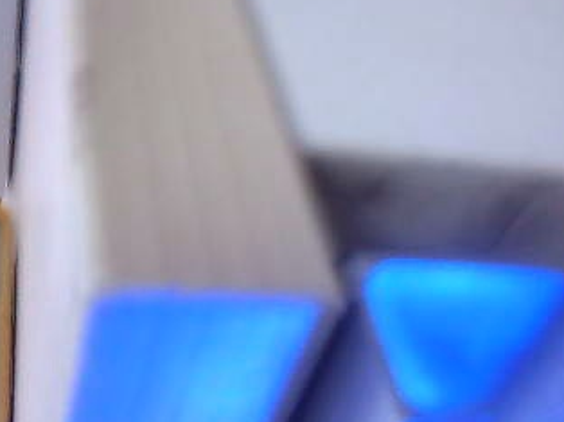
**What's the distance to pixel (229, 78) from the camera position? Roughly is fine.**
4 in.

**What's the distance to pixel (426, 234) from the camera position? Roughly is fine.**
4 in.

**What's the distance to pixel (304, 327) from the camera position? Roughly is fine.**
3 in.

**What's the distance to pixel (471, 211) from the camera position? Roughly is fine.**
4 in.

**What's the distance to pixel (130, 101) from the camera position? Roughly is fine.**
4 in.

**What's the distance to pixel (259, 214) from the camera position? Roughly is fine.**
3 in.

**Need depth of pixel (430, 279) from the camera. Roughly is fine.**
3 in.

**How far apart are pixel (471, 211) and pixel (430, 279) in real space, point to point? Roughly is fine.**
1 in.

